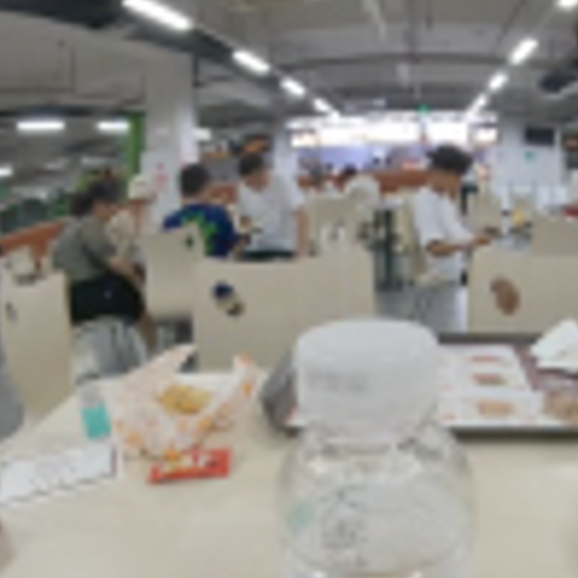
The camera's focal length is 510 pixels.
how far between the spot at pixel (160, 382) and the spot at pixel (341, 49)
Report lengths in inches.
roughly 294.3 inches
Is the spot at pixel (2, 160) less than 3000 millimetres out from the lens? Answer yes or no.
no
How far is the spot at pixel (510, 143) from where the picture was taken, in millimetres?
roughly 7642 millimetres
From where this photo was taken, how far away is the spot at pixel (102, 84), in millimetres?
roughly 6745 millimetres
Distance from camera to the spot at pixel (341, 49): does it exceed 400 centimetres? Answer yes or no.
yes
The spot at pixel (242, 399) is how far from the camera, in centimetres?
roughly 58.0 centimetres
